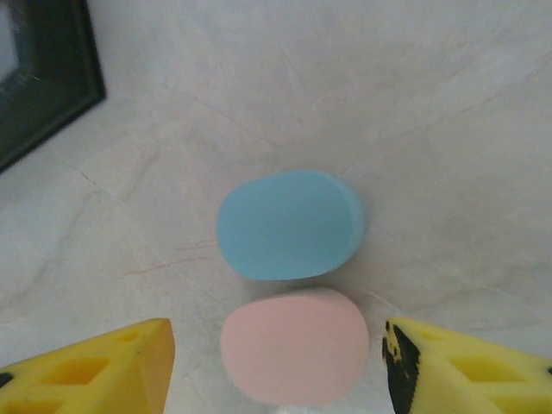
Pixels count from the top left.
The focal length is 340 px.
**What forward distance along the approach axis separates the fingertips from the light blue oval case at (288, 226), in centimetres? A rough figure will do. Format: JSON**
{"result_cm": 4}

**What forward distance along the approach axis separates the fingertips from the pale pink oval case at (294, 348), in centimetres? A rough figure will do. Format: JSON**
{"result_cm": 2}

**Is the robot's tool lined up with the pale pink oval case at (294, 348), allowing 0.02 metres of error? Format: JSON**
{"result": false}

